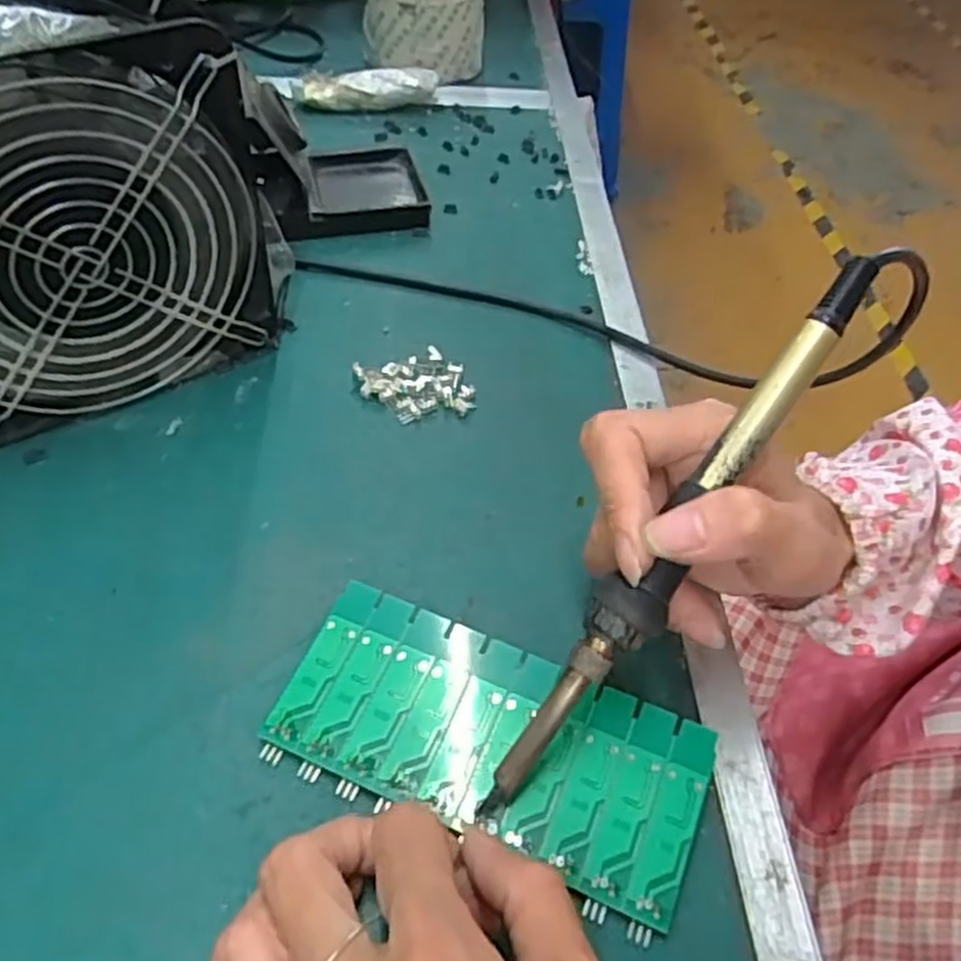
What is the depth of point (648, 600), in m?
0.239
